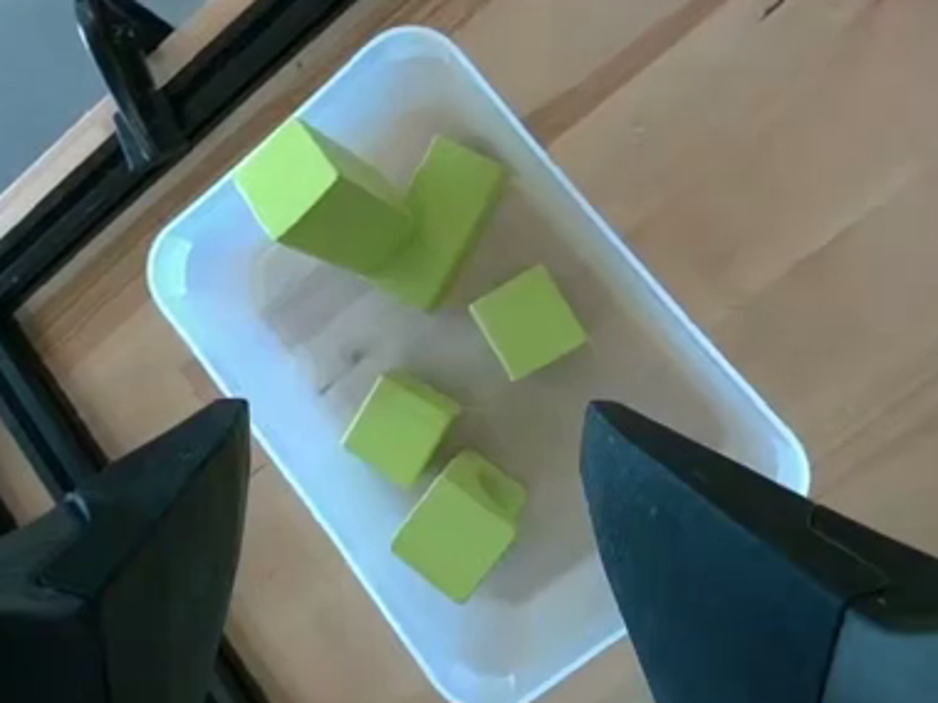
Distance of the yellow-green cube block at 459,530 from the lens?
0.245 metres
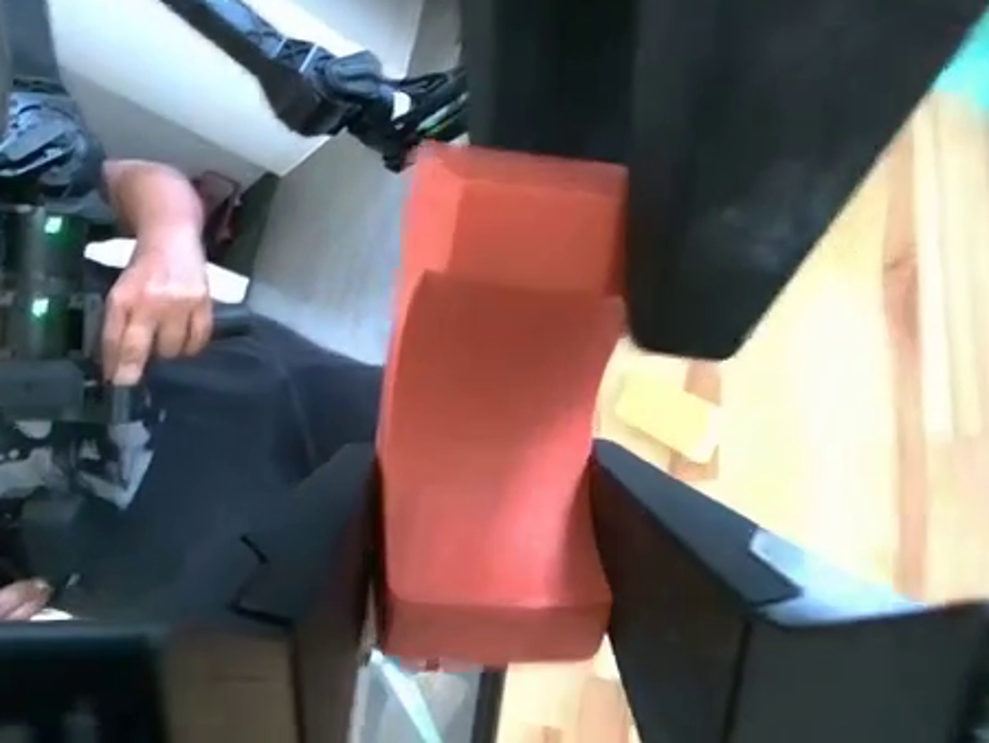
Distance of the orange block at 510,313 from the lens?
0.083 metres
